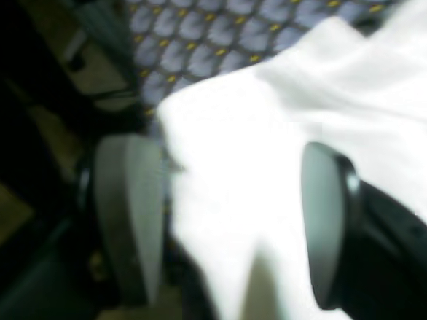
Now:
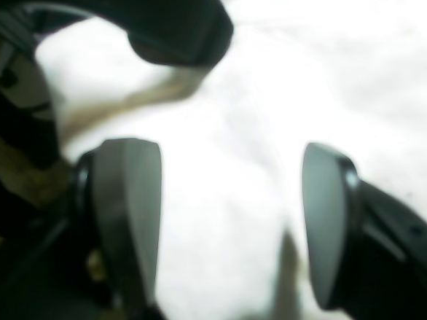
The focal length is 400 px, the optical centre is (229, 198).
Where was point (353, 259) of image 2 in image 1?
on the gripper
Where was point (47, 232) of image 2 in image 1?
on the gripper
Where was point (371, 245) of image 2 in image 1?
on the gripper
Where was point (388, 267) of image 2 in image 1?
on the gripper
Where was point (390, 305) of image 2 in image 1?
on the gripper
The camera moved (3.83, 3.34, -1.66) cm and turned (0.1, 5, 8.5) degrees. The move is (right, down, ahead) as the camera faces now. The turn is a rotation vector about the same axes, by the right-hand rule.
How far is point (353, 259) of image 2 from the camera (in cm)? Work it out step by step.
Match in image 1: it moves with the camera, so can't triangulate
Depth by eye ≈ 8.4 cm
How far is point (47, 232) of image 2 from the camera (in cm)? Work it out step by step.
Match in image 1: it moves with the camera, so can't triangulate
Depth by eye ≈ 7.9 cm
